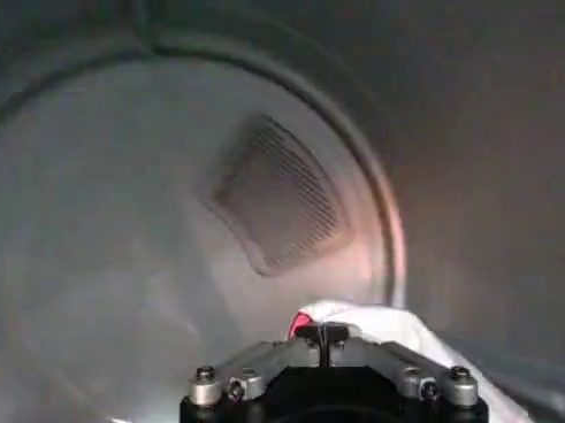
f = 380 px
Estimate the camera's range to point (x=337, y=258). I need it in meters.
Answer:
0.583 meters.
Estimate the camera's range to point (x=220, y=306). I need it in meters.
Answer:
0.553 meters.
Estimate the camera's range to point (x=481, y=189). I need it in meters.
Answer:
0.439 meters.
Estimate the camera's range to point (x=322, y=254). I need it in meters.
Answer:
0.583 meters.
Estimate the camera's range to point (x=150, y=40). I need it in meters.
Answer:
0.485 meters.
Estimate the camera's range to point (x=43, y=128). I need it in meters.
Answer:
0.478 meters.
